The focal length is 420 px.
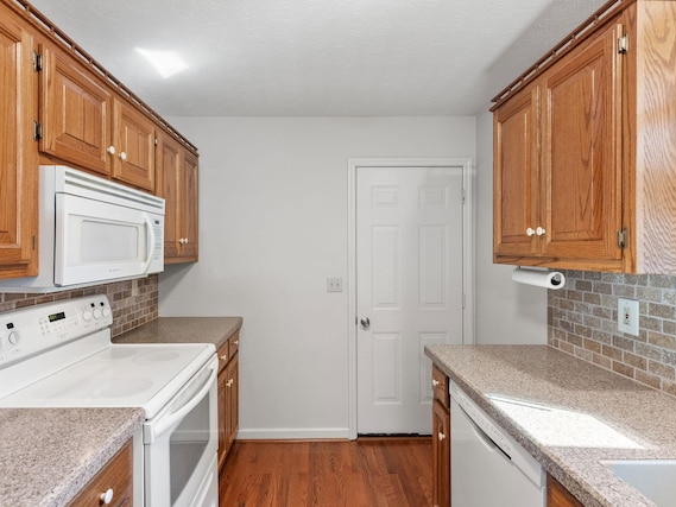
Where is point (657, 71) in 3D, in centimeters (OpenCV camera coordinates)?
(86, -49, 116)

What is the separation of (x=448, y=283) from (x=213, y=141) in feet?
6.60

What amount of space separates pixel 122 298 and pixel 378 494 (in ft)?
6.10

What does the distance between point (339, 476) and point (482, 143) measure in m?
2.41

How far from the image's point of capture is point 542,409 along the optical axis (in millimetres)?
1303

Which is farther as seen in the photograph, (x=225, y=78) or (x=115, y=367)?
(x=225, y=78)

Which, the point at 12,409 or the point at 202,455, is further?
the point at 202,455

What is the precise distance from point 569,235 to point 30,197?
1.72 metres

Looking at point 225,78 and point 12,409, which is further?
point 225,78

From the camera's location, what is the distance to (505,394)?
1426 mm

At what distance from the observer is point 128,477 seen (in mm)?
1185

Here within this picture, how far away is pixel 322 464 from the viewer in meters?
2.67

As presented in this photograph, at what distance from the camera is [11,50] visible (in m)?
1.14

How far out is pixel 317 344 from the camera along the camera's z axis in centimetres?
304

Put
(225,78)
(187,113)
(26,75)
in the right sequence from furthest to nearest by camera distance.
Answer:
(187,113) → (225,78) → (26,75)

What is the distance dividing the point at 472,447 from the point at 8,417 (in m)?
1.50

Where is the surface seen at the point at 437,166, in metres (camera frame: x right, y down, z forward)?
(0.73, -0.64, 3.10)

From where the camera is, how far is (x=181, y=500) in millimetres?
1483

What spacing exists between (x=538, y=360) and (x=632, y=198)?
0.94m

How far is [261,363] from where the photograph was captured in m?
3.01

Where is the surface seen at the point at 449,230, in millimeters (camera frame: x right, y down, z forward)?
(823, -167, 3125)

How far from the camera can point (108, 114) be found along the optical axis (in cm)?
170

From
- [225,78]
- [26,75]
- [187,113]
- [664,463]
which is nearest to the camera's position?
[664,463]
